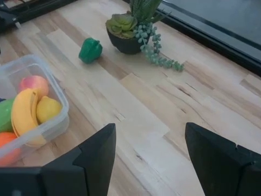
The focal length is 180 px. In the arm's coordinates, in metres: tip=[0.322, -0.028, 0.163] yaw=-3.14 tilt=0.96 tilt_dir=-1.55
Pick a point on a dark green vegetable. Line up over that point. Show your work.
Dark green vegetable: at (90, 49)
Where the gripper would land: (144, 182)
Offset right in the picture ~ -0.112 m
Offset up in the picture ~ 0.258 m
Picture right, in the arm's axes = (cos(yaw), sin(yaw)) = (cos(-3.14), sin(-3.14)) = (-1.000, -0.002)
Picture up, in the arm's axes = (-sin(yaw), cos(yaw)) = (0.002, -1.000)
Move = offset right * picture right + offset up * picture up = -0.112 * (-1.000, -0.002) + 0.258 * (0.002, -1.000) = (0.113, -0.258) m
New position = tip + move = (0.322, -0.028) + (0.113, -0.258) = (0.435, -0.286) m
Length of the move = sqrt(0.113**2 + (-0.258)**2) = 0.282 m
Lined up to begin with (within 0.02 m)? 0.282 >= 0.02, so no
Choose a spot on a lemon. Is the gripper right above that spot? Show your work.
Lemon: at (48, 107)
Where the gripper would land: (144, 182)
Offset right in the picture ~ -0.158 m
Offset up in the picture ~ 0.106 m
Picture right, in the arm's axes = (cos(yaw), sin(yaw)) = (cos(-3.14), sin(-3.14)) = (-1.000, -0.002)
Picture up, in the arm's axes = (-sin(yaw), cos(yaw)) = (0.002, -1.000)
Move = offset right * picture right + offset up * picture up = -0.158 * (-1.000, -0.002) + 0.106 * (0.002, -1.000) = (0.158, -0.106) m
New position = tip + move = (0.322, -0.028) + (0.158, -0.106) = (0.480, -0.134) m
Length of the move = sqrt(0.158**2 + (-0.106)**2) = 0.190 m
Lined up (within 0.02 m)? 0.190 >= 0.02, so no
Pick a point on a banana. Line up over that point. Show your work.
Banana: at (24, 113)
Where the gripper would land: (144, 182)
Offset right in the picture ~ -0.185 m
Offset up in the picture ~ 0.087 m
Picture right, in the arm's axes = (cos(yaw), sin(yaw)) = (cos(-3.14), sin(-3.14)) = (-1.000, -0.002)
Picture up, in the arm's axes = (-sin(yaw), cos(yaw)) = (0.002, -1.000)
Move = offset right * picture right + offset up * picture up = -0.185 * (-1.000, -0.002) + 0.087 * (0.002, -1.000) = (0.185, -0.087) m
New position = tip + move = (0.322, -0.028) + (0.185, -0.087) = (0.507, -0.115) m
Length of the move = sqrt(0.185**2 + (-0.087)**2) = 0.204 m
Lined up to begin with (within 0.02 m)? 0.204 >= 0.02, so no
